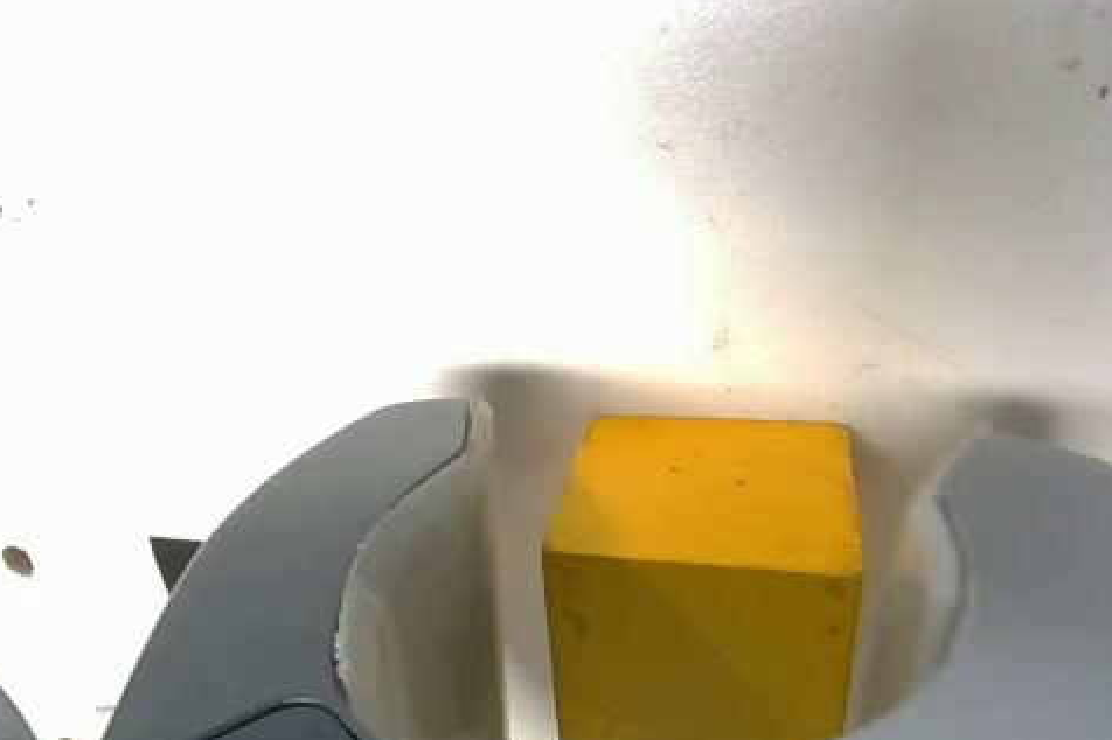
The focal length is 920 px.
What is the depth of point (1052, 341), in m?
0.13
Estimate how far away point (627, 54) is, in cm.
12.3
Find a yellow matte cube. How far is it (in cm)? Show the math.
Location: (704, 547)
Edge pixels: (547, 594), (858, 594)
Apparent span = 858 − 547 = 311 px
Actual span ≈ 3.8 cm
Distance = focal length × actual span ÷ apparent span = 920 × 3.8 ÷ 311 = 11.2 cm
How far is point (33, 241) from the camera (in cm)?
16.8
